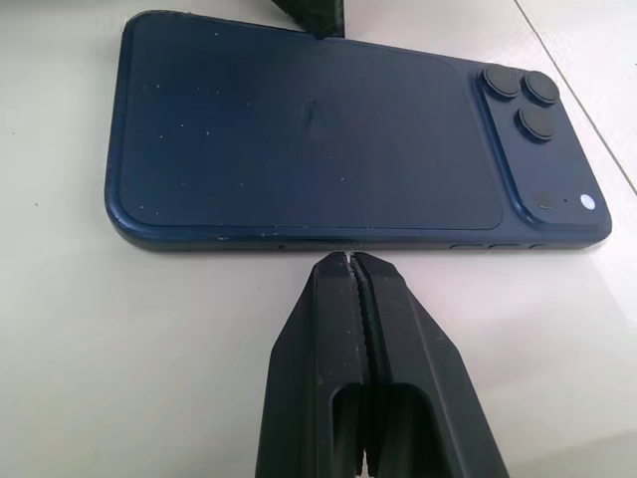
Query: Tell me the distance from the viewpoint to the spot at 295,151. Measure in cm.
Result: 10.7 centimeters or so.
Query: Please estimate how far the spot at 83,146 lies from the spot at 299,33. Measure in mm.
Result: approx 76 millimeters
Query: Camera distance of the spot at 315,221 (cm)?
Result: The spot at 315,221 sits about 9.9 centimeters away.
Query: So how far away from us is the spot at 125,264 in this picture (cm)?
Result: 9.6 centimeters from the camera.
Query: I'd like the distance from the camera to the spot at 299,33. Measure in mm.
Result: It's about 130 millimeters away.
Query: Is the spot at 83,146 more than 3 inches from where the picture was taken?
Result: yes
